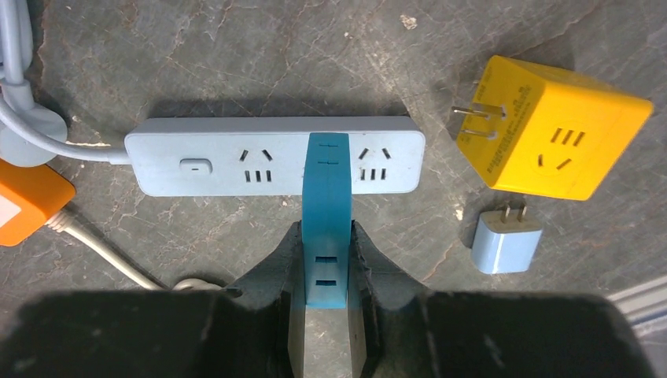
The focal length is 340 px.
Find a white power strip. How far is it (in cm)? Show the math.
Position in the image: (197, 157)
Endpoints: (130, 157), (422, 155)
Apparent size = √((422 − 130)² + (157 − 155)²) = 292 px
Physical size ≈ 17.1 cm
Depth = focal length × physical size ÷ apparent size = 340 × 17.1 ÷ 292 = 19.9 cm
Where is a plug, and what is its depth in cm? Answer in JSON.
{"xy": [508, 232], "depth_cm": 24.4}
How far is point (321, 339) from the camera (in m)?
0.350
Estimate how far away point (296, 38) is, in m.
0.190
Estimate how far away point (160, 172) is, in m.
0.202
